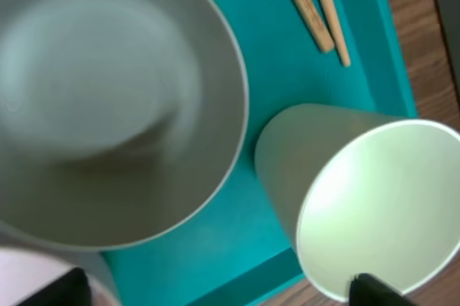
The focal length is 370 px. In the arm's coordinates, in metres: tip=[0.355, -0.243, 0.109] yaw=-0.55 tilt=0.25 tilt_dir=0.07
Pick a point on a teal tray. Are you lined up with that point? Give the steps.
Teal tray: pixel (204, 271)
Going straight down, the gripper lands at: (182, 168)
Error right in the image: about 0.015 m
Error up in the image: about -0.078 m
Image right, in the arm's axes = (cos(yaw), sin(yaw)) = (cos(-0.55), sin(-0.55)) = (0.853, -0.523)
Image up, in the arm's axes = (-sin(yaw), cos(yaw)) = (0.523, 0.853)
Move = error right * image right + error up * image up = 0.015 * (0.853, -0.523) + (-0.078) * (0.523, 0.853) = (-0.028, -0.074) m
Target = tip + move = (0.355, -0.243) + (-0.028, -0.074) = (0.327, -0.317) m
Distance to move = sqrt((-0.028)^2 + (-0.074)^2) = 0.079 m
Lined up (within 0.02 m)? 0.079 >= 0.02, so no
